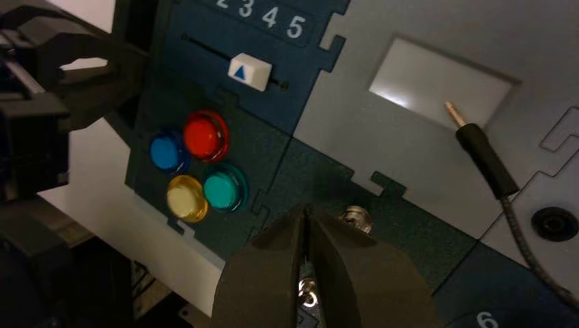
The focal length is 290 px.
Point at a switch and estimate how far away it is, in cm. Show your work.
Pixel: (250, 70)
Edge pixels: (230, 62), (268, 78)
Span in the image = sqrt((268 - 230)**2 + (78 - 62)**2) = 41 px
Real span ~ 2.0 cm
Distance from the camera = focal length * real span / span in the image = 290 * 2.0 / 41 = 14.1 cm
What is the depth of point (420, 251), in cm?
13.8
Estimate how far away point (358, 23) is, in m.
0.128
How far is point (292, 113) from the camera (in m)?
0.150
